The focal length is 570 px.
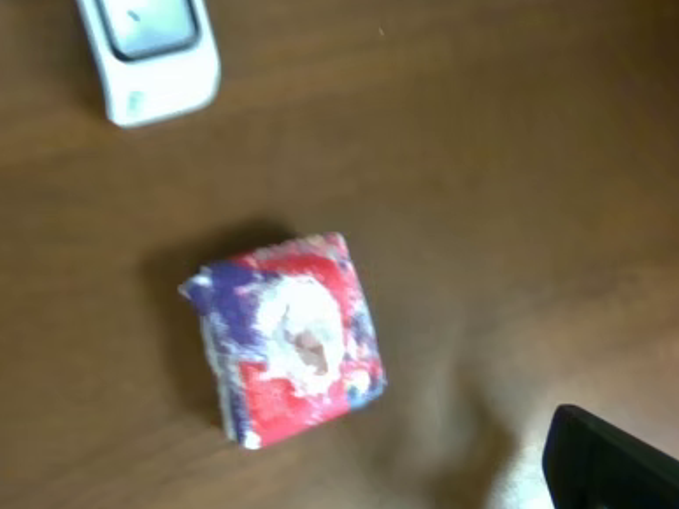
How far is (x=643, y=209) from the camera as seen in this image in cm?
68.5

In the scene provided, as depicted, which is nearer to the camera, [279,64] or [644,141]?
[279,64]

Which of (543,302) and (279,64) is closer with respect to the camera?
(279,64)

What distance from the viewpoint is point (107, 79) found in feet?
1.309

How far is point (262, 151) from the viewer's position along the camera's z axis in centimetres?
50.5

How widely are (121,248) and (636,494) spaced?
16.51 inches

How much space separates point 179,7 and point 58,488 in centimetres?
36.7

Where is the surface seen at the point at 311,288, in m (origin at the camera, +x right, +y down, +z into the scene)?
(-0.022, 0.026, 0.432)

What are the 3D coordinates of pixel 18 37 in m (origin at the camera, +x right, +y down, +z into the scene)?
(-0.263, -0.179, 0.433)

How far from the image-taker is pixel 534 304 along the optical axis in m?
0.596

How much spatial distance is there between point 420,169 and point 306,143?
120 millimetres

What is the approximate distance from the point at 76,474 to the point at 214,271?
180 mm

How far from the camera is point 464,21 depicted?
631 millimetres

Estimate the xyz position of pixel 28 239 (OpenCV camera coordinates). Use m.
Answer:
(-0.239, -0.011, 0.411)

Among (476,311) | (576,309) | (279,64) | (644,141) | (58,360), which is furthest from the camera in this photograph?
(644,141)

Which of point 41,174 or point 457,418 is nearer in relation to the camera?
point 41,174

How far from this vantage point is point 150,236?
0.450 m

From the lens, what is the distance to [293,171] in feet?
1.685

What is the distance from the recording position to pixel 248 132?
502 millimetres

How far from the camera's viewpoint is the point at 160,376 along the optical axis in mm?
435

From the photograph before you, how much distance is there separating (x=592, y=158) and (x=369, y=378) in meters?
0.395

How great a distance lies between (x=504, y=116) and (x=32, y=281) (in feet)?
1.615

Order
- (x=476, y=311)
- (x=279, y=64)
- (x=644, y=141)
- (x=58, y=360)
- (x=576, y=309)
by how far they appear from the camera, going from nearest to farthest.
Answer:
(x=58, y=360), (x=279, y=64), (x=476, y=311), (x=576, y=309), (x=644, y=141)
